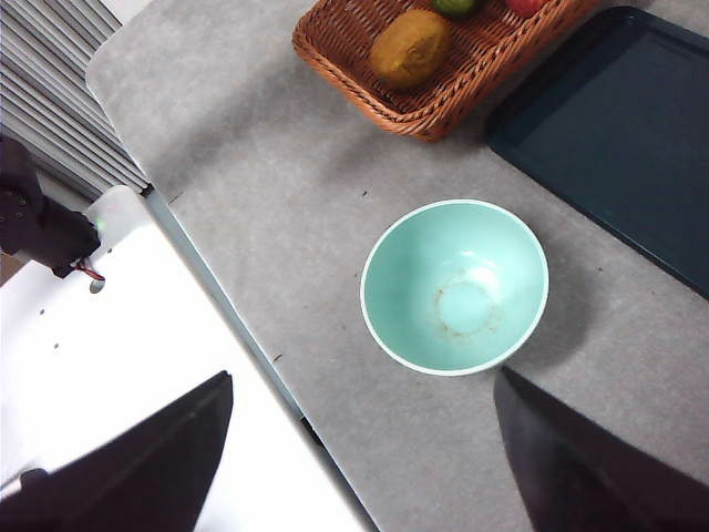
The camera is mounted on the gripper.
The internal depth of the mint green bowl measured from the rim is 49 mm.
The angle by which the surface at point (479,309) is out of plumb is 90°.
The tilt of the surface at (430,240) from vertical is 30°.
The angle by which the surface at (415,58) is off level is 70°.
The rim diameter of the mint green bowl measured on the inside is 112 mm.
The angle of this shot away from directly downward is 32°.
